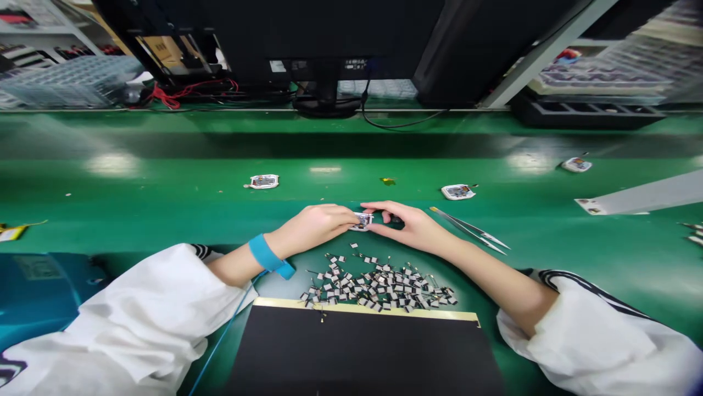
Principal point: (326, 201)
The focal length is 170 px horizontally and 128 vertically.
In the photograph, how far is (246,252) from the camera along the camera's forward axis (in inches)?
7.60

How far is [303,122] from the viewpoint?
55.8cm

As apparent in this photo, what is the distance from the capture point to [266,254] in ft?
0.635

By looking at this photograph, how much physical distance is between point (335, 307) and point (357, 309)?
1.04 inches

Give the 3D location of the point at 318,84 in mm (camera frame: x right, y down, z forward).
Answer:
(-21, -404, 444)

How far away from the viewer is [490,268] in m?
0.186

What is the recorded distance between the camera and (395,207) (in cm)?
23.3

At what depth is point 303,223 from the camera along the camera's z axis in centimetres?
20.2

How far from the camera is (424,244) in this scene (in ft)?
0.706

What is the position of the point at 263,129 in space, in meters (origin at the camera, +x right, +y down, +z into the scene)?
(-0.214, -0.323, 0.577)

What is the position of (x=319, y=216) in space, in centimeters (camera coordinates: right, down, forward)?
(-0.9, 2.4, 19.8)

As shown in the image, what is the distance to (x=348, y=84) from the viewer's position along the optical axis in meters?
0.514

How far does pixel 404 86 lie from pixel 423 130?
22.4 centimetres

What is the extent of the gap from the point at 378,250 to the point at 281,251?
0.135 metres

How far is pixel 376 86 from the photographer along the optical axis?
0.514 meters

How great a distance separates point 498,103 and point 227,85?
73.7 centimetres

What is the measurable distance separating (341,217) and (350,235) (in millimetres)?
64
